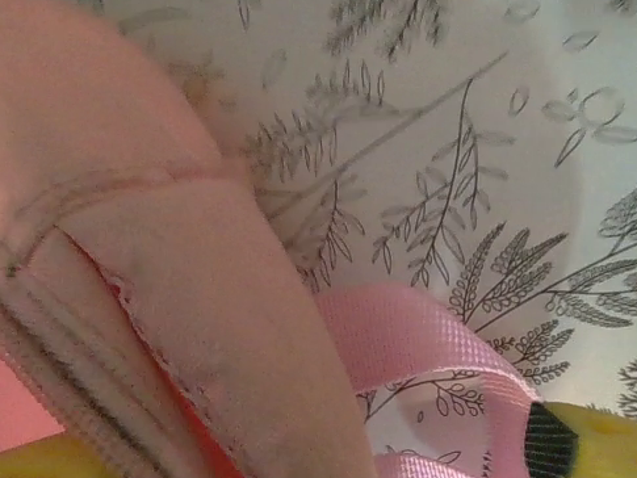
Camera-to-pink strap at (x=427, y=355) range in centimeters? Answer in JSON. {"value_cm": 11.7}
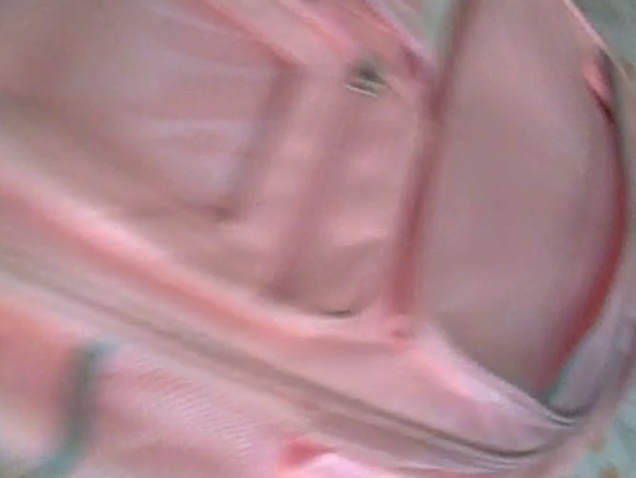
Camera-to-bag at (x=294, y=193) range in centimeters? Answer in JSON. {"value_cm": 27.3}
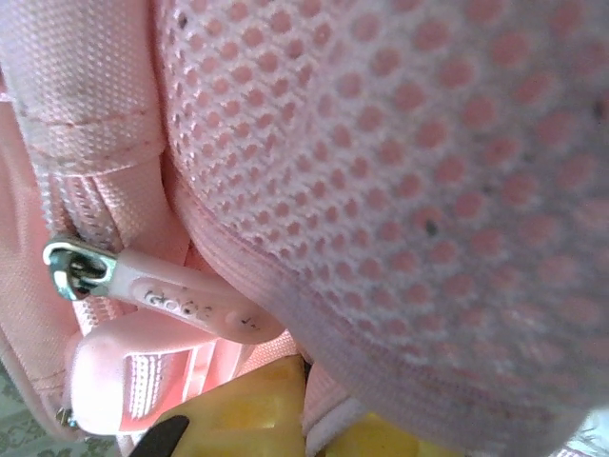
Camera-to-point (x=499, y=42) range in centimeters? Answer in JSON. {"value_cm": 4.4}
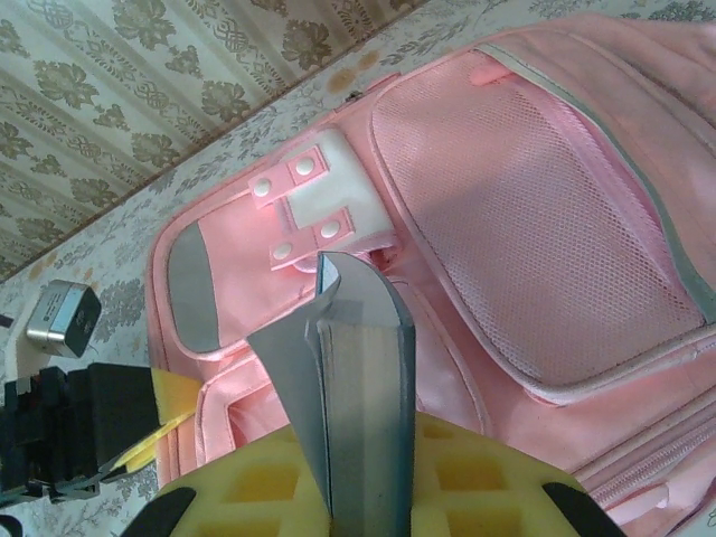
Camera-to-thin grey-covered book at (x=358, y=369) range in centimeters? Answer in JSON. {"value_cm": 5.8}
